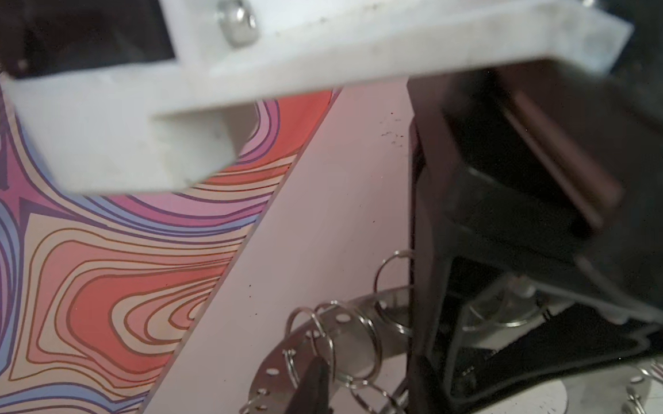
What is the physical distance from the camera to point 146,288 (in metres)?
0.610

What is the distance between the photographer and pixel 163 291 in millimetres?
628

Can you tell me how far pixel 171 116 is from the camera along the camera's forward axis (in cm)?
6.2

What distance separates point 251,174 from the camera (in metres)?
0.677

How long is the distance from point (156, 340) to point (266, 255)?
0.666 ft

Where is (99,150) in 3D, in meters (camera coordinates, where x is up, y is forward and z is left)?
(0.009, 0.065, 0.037)

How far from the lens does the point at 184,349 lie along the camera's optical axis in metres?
0.619

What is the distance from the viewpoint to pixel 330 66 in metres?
0.052

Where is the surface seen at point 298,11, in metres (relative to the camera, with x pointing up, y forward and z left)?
(0.030, 0.060, 0.005)

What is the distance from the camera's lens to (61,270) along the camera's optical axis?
1.765 ft

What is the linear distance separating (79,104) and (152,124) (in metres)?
0.011

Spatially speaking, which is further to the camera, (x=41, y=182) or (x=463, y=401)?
(x=41, y=182)

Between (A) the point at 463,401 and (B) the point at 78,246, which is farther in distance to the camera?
(B) the point at 78,246

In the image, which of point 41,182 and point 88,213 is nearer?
point 41,182

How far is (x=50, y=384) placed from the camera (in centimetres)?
56.1

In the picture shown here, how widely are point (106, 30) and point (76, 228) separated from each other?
0.569 metres

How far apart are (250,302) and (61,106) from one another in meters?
0.548
